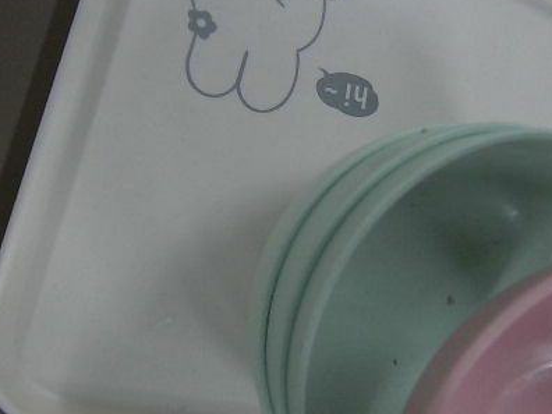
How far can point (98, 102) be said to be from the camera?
0.731 ft

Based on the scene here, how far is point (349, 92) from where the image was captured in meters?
0.255

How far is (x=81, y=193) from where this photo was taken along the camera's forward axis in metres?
0.225

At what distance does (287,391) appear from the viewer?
0.196 meters

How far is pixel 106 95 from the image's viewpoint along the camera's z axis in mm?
224

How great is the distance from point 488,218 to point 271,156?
0.277 feet

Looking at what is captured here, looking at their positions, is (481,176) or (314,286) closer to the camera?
(314,286)

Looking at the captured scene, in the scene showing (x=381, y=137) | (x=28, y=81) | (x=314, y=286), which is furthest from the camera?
(x=381, y=137)

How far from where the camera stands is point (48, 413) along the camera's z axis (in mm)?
227

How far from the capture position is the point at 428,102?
26.9 cm

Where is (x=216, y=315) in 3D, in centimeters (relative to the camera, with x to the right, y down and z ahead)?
(-2.2, 4.0, 24.6)

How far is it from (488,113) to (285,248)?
12.0cm

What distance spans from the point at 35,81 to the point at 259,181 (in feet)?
0.275

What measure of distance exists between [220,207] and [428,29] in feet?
0.376

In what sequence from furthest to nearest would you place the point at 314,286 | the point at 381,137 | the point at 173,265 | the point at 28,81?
the point at 381,137, the point at 173,265, the point at 28,81, the point at 314,286

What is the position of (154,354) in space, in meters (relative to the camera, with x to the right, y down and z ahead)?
(-0.043, 0.053, 0.240)

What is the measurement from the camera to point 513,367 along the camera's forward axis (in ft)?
0.636

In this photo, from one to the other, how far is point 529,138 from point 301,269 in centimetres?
8.6

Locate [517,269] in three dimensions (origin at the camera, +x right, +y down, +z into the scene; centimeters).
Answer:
(9.3, 2.4, 24.3)

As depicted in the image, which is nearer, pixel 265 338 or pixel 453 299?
pixel 265 338

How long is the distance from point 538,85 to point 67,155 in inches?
8.10

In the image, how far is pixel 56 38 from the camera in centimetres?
21.7

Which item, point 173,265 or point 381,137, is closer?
point 173,265
